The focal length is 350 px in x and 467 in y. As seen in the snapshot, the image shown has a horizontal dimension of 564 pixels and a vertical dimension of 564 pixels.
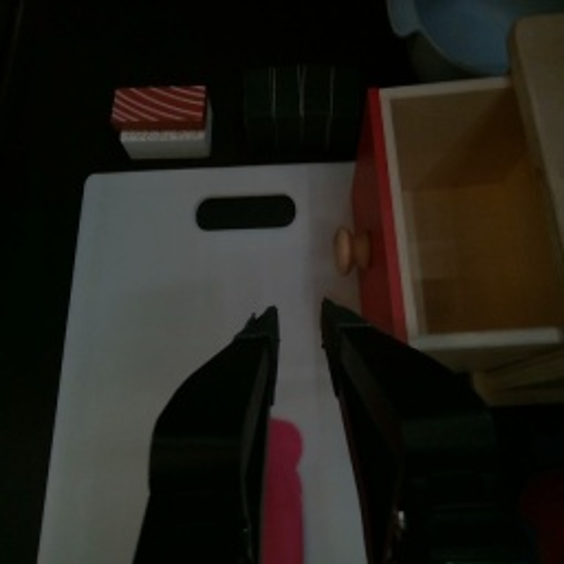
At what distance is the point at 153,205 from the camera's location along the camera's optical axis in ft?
0.861

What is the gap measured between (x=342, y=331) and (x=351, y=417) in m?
0.022

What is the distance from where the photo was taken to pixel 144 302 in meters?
0.246

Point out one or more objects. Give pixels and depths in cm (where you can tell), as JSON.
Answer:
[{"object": "red-striped toy", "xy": [159, 111], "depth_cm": 25.4}, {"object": "dark sushi block", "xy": [283, 93]}, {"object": "dough", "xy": [287, 474]}]

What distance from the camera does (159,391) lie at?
0.231m

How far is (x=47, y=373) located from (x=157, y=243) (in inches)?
3.94

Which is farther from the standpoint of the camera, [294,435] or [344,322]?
[294,435]

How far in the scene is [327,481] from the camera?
0.704 ft

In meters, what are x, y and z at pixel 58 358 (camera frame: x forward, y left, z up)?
(0.239, 0.156, -0.040)

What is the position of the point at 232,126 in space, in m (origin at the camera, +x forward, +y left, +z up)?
(0.276, 0.040, 0.093)

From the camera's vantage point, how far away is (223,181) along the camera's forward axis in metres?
0.264

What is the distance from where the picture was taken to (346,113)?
0.243 m

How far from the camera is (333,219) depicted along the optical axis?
0.256 metres

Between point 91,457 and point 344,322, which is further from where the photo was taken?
point 91,457

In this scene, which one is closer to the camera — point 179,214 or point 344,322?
point 344,322

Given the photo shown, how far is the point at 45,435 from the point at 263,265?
0.555 feet

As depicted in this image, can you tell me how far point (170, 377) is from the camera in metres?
0.233

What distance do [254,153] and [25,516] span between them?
0.240 meters
